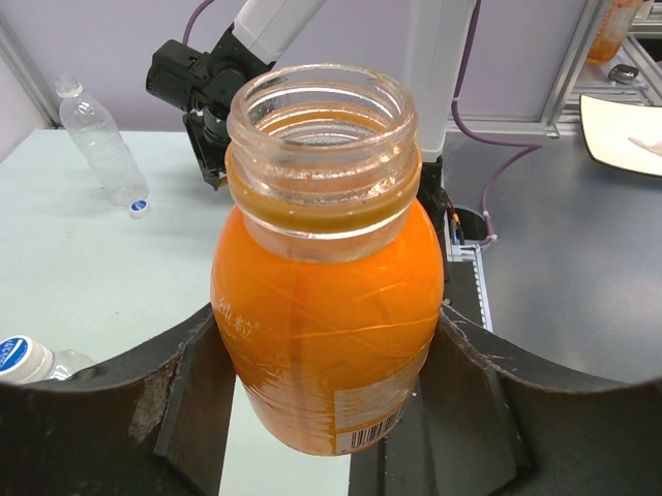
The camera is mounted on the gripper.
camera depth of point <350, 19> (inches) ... 26.6
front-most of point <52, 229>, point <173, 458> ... point <173, 458>
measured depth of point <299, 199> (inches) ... 2.8
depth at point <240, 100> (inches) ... 3.1
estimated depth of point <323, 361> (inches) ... 3.6
